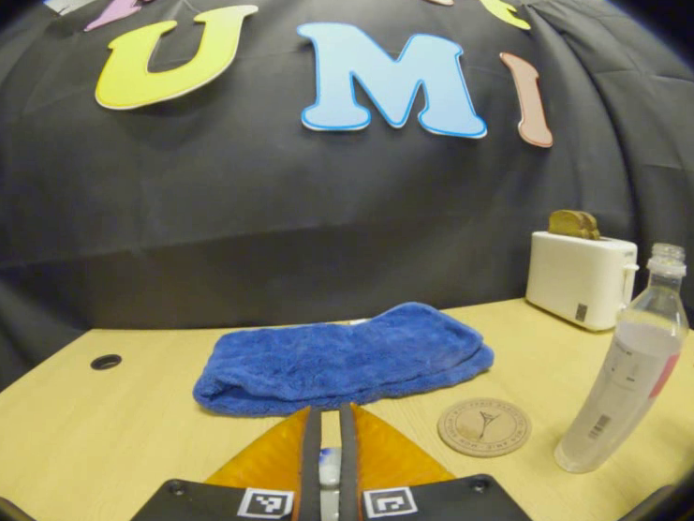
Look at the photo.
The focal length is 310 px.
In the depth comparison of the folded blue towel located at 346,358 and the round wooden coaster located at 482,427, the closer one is the round wooden coaster.
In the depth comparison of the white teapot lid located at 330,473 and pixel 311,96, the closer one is the white teapot lid located at 330,473.
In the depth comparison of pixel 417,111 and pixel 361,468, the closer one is pixel 361,468.
